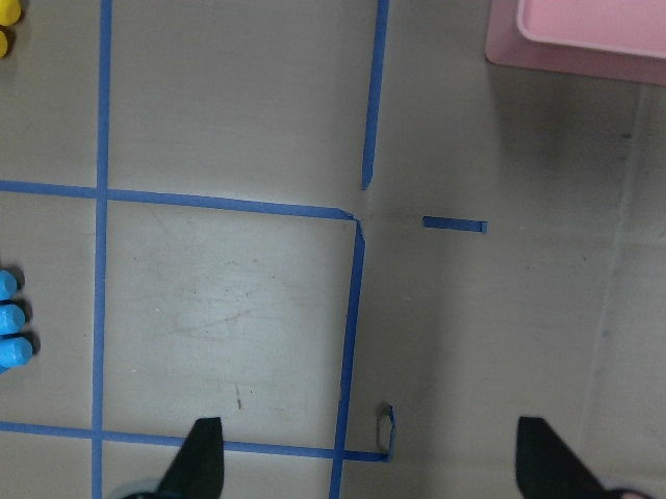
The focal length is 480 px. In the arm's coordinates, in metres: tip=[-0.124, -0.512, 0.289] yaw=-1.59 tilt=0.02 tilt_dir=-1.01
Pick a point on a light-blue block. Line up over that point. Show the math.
Light-blue block: pixel (13, 317)
Where the gripper would land: (347, 279)
Offset right in the image ≈ -0.304 m
Offset up in the image ≈ -0.026 m
Image right, in the arm's axes = (cos(yaw), sin(yaw)) = (cos(-1.59), sin(-1.59)) = (-0.019, -1.000)
Image up, in the arm's axes = (-sin(yaw), cos(yaw)) = (1.000, -0.019)
Move = offset right × image right + offset up × image up = -0.304 × (-0.019, -1.000) + (-0.026) × (1.000, -0.019) = (-0.020, 0.304) m
Target = tip + move = (-0.124, -0.512) + (-0.020, 0.304) = (-0.144, -0.208) m
Length of the move = √((-0.020)² + 0.304²) = 0.305 m
Lined up before the move (within 0.02 m)? 0.305 ≥ 0.02, so no
